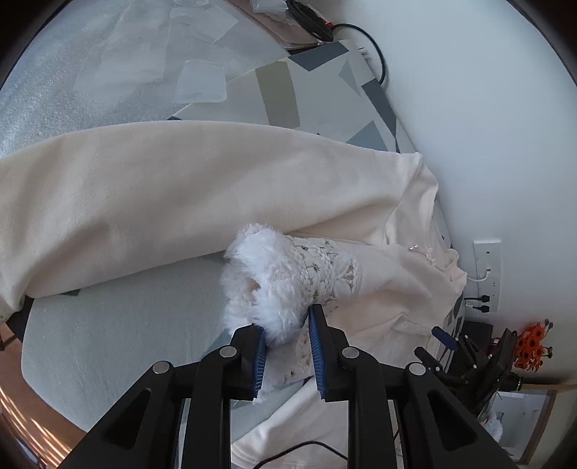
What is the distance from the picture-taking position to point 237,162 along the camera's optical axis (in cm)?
12.9

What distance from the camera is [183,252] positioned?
0.383 feet

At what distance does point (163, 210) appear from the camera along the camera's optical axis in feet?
0.339

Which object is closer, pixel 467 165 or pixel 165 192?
pixel 165 192

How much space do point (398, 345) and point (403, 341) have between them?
0.018 m

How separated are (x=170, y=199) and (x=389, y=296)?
0.230m

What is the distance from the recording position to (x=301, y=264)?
12.8cm

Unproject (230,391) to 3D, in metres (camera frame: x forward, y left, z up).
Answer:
(0.066, 0.021, -0.050)

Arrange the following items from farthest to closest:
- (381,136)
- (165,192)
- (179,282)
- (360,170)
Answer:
1. (381,136)
2. (360,170)
3. (179,282)
4. (165,192)

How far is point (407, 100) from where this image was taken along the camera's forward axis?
30.5 centimetres

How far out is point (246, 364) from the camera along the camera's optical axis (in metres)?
0.075

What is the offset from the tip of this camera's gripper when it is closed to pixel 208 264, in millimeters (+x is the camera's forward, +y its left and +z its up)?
(14, 55, 25)

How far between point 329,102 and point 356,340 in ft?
0.878

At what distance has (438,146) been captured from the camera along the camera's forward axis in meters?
0.341

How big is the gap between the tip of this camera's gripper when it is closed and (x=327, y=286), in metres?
0.028

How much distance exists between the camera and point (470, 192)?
0.366m

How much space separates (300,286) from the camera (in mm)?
120

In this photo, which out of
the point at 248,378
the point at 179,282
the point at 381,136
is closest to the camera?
the point at 248,378

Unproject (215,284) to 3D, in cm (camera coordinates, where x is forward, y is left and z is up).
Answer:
(14.8, 5.1, -2.3)

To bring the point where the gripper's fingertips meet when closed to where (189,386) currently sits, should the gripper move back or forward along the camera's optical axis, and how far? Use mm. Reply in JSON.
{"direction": "back", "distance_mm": 66}

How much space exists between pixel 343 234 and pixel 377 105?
0.259 metres

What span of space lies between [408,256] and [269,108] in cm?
23.1

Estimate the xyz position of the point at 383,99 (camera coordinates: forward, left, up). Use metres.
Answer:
(0.301, -0.168, 0.272)

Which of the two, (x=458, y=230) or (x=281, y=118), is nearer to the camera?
(x=281, y=118)

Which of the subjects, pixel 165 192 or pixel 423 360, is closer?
pixel 165 192

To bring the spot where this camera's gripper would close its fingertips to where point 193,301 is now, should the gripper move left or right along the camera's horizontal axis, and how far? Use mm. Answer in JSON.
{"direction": "left", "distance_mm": 65}

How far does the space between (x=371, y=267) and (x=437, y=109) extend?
36.5 centimetres
